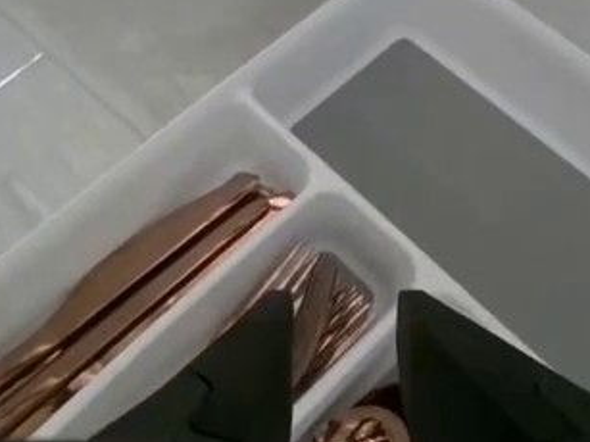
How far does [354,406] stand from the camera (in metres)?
0.23

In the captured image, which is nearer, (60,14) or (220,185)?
(220,185)

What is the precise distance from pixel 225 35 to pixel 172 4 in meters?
0.04

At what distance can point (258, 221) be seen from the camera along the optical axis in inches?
11.21

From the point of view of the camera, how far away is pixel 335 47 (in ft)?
1.02

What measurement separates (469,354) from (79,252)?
217 mm

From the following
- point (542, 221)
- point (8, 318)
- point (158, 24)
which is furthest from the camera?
point (158, 24)

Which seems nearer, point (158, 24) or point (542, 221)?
point (542, 221)

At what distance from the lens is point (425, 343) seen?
8.7cm

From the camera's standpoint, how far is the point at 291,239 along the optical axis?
0.26 meters

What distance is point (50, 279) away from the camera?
0.854ft

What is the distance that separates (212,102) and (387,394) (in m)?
0.14

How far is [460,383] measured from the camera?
0.248 feet

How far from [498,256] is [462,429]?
0.740ft

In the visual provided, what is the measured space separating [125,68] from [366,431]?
223mm

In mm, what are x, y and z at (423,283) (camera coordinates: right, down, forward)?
(49, 24, 240)

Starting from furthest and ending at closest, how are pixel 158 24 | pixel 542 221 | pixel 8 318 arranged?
pixel 158 24, pixel 542 221, pixel 8 318

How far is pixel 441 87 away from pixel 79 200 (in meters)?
0.19

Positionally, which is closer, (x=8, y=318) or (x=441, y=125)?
(x=8, y=318)

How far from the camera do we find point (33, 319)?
26.5cm

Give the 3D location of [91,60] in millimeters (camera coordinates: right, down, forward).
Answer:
(-112, -88, 334)

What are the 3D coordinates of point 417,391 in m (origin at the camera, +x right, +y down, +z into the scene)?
(0.018, 0.025, 0.092)

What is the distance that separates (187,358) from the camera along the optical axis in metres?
0.26
